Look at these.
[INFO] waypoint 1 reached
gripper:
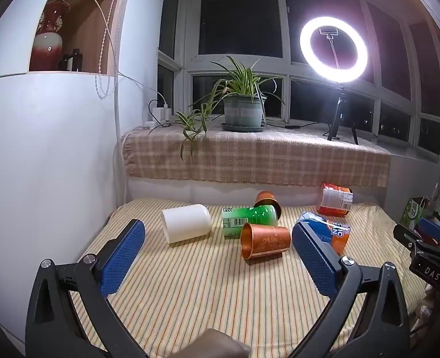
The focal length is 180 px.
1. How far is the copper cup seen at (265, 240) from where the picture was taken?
289 millimetres.
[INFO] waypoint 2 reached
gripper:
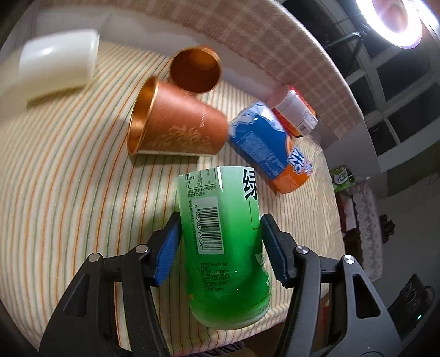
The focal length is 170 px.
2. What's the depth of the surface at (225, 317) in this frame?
80 millimetres.
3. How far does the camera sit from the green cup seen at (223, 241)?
92 millimetres.
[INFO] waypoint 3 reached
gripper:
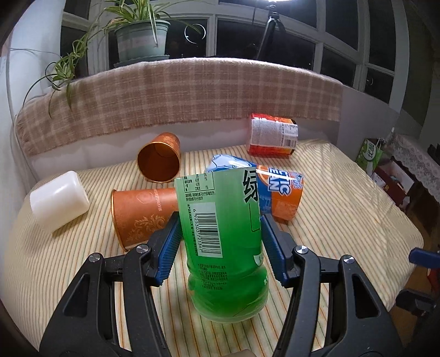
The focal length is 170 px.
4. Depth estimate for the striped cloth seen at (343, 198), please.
240 millimetres.
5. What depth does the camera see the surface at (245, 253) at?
93 millimetres.
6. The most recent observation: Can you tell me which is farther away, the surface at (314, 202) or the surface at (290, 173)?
The surface at (314, 202).
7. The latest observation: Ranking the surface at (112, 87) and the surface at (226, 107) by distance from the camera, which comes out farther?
The surface at (226, 107).
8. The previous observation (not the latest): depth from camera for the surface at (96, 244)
99 millimetres.
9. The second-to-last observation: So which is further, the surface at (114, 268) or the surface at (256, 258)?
The surface at (256, 258).
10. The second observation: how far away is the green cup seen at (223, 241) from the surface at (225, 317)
54 millimetres.
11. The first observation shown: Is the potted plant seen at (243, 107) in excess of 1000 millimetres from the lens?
No.
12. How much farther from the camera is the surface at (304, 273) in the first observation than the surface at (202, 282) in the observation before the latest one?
174 millimetres.
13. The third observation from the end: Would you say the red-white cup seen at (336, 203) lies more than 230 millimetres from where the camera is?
Yes.
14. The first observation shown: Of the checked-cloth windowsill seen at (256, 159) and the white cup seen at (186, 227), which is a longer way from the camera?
The checked-cloth windowsill.
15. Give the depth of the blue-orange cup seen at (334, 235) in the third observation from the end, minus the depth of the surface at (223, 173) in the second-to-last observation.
184 millimetres.
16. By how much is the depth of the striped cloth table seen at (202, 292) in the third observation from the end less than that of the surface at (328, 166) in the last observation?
64 millimetres.
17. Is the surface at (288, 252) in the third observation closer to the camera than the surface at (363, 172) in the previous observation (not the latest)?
Yes.
